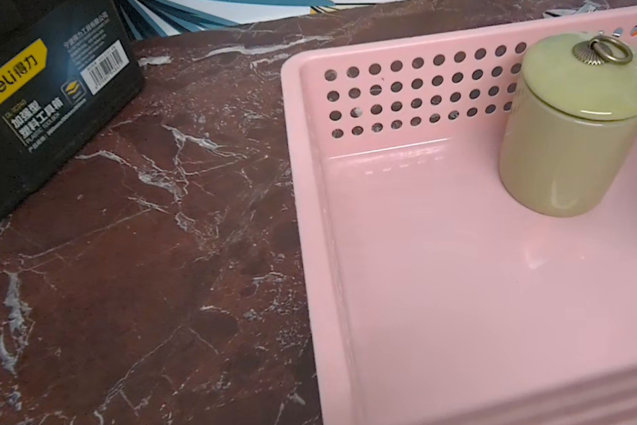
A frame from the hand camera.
Is the tea canister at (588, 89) narrow enough to fit between the fingers when they open to 0.094 m? Reply YES or NO. Answer: YES
If the camera stays put, does the tea canister need to go right or left to end up horizontally centred? Answer: left
